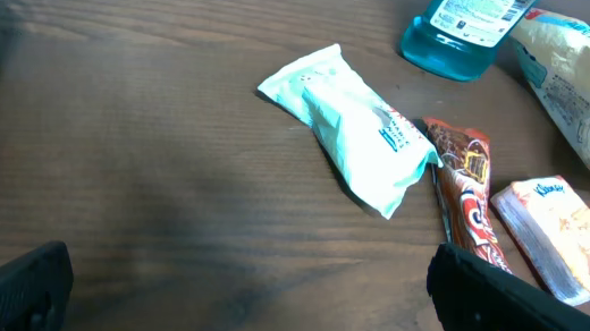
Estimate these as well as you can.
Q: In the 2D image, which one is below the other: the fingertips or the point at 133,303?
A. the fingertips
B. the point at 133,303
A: B.
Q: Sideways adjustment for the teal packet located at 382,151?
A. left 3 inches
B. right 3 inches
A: B.
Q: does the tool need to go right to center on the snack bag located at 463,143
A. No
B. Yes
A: B.
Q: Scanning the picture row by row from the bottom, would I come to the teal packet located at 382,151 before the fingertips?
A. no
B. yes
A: A.
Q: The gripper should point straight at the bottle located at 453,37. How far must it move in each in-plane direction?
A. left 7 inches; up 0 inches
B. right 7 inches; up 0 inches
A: B.
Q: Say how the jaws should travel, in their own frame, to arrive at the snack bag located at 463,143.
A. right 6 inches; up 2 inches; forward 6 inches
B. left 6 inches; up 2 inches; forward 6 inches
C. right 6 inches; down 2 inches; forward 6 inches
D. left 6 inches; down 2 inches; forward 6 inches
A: C.
